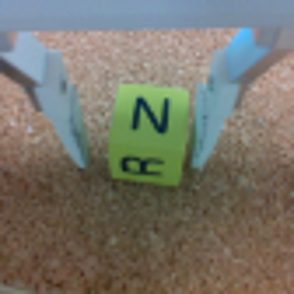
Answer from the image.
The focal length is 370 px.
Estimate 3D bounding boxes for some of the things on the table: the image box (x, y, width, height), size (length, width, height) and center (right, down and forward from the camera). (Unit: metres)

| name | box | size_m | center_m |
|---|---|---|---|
| yellow-green letter cube | [108, 84, 81, 102] | [0.035, 0.032, 0.040] | [0.002, -0.004, 0.178] |

